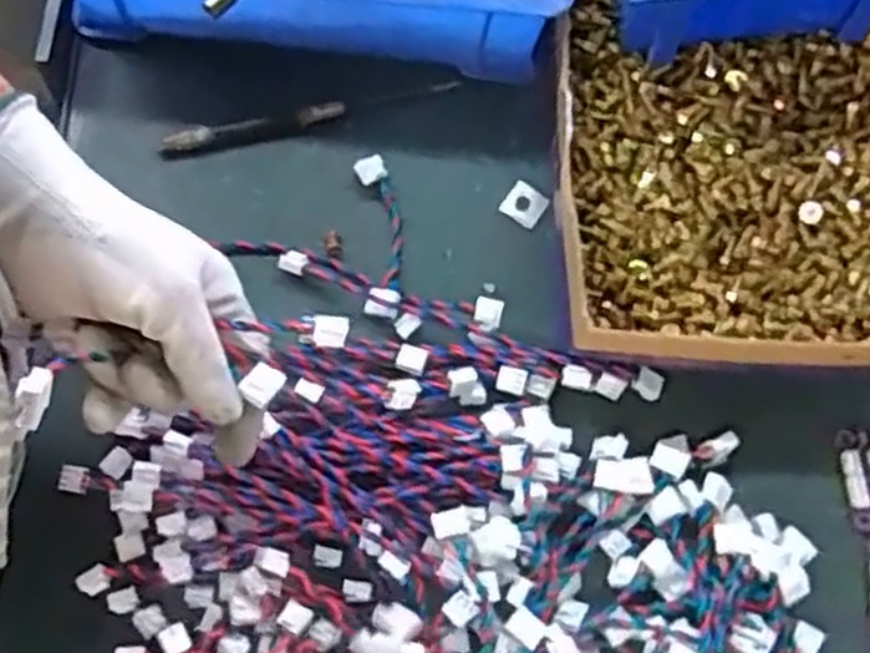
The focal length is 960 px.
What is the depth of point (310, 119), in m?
0.559
